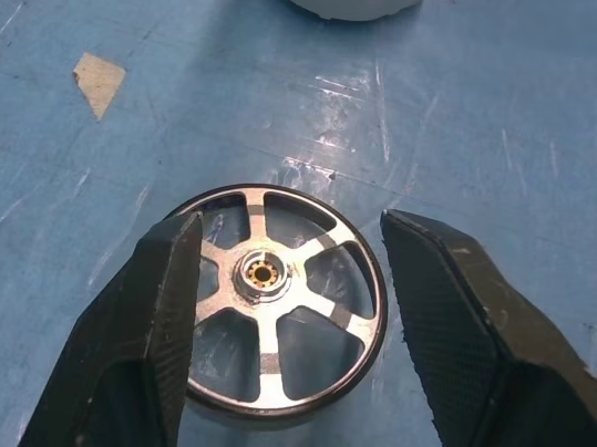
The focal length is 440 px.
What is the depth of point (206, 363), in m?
0.151
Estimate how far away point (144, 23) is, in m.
0.217
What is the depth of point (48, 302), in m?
0.165
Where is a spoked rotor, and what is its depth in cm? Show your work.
Pixel: (275, 312)
Opposite edges: (269, 184), (294, 414)
Size in pixels = sqrt((294 - 269)^2 + (414 - 184)^2) = 231 px
Real size: about 7.9 cm
Distance from the camera = focal length * real size / size in pixels = 440 * 7.9 / 231 = 15.0 cm
